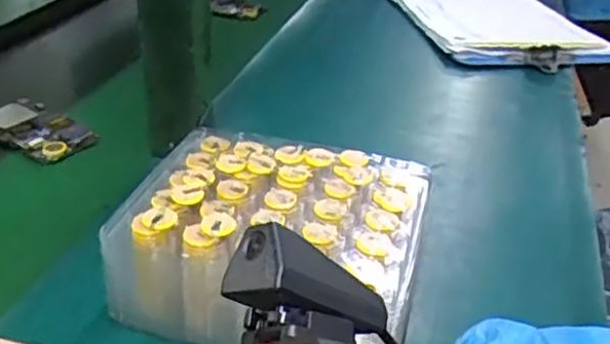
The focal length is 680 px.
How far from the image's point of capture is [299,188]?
0.420 metres

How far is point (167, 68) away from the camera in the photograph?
1.616 feet

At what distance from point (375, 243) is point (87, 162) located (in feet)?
0.990

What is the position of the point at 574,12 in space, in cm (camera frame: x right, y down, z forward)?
(71.1, -42.0, 181.3)

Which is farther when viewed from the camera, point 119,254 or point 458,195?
point 458,195

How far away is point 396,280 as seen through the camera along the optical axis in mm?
360

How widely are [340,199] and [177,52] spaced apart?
16.6 centimetres

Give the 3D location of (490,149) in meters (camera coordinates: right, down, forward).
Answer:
(0.169, -0.021, 0.624)

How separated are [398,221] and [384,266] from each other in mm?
39

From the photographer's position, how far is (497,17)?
96.4 cm

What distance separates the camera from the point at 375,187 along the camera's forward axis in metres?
0.421

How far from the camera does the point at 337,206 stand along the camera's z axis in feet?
1.335

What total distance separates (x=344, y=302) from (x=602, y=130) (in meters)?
2.224

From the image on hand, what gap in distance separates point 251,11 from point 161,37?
0.469m

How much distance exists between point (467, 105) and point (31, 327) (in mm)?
475

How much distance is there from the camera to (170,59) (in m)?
0.487

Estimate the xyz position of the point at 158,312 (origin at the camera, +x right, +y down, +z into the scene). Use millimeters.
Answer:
(-82, 79, 379)

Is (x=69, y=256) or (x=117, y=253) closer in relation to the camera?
(x=117, y=253)

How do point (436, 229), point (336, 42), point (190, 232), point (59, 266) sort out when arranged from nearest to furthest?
point (190, 232)
point (59, 266)
point (436, 229)
point (336, 42)

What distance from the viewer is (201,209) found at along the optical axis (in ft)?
1.300

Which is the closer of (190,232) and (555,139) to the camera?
(190,232)

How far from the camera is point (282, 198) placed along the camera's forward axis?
0.410m

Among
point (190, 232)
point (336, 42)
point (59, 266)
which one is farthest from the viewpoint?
point (336, 42)
